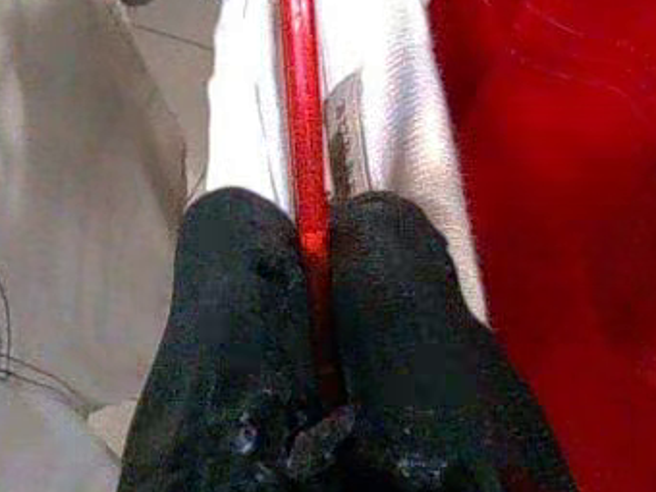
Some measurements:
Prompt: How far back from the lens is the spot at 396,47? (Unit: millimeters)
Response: Approximately 118 mm.

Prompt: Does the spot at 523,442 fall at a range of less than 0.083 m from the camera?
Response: Yes

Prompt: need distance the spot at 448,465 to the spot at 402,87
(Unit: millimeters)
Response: Straight line: 69 mm.

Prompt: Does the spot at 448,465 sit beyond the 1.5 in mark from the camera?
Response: Yes

